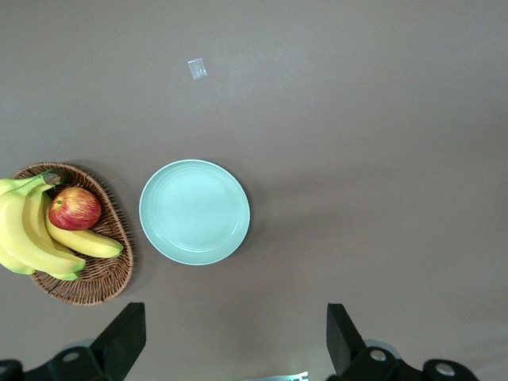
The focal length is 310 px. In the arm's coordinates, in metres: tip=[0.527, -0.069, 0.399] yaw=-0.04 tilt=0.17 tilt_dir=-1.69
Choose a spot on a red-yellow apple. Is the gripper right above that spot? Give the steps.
Red-yellow apple: pixel (75, 209)
Going straight down, the gripper lands at: (253, 170)
Gap right in the image ≈ -0.292 m
Gap up in the image ≈ -0.046 m
Image right, in the arm's axes = (cos(yaw), sin(yaw)) = (cos(-0.04), sin(-0.04)) = (0.999, -0.040)
Image up, in the arm's axes = (-sin(yaw), cos(yaw)) = (0.040, 0.999)
Move = gap right × image right + gap up × image up = -0.292 × (0.999, -0.040) + (-0.046) × (0.040, 0.999) = (-0.294, -0.034) m
New position = tip + move = (0.527, -0.069) + (-0.294, -0.034) = (0.233, -0.103) m
Distance to move = √((-0.294)² + (-0.034)²) = 0.296 m
Lined up (within 0.02 m)? 0.296 ≥ 0.02, so no
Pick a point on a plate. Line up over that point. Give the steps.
Plate: pixel (194, 212)
Going straight down, the gripper lands at: (253, 170)
Gap right in the image ≈ -0.109 m
Gap up in the image ≈ -0.074 m
Image right, in the arm's axes = (cos(yaw), sin(yaw)) = (cos(-0.04), sin(-0.04)) = (0.999, -0.040)
Image up, in the arm's axes = (-sin(yaw), cos(yaw)) = (0.040, 0.999)
Move = gap right × image right + gap up × image up = -0.109 × (0.999, -0.040) + (-0.074) × (0.040, 0.999) = (-0.112, -0.070) m
New position = tip + move = (0.527, -0.069) + (-0.112, -0.070) = (0.415, -0.139) m
Distance to move = √((-0.112)² + (-0.070)²) = 0.132 m
Lined up to begin with (within 0.02 m)? 0.132 ≥ 0.02, so no
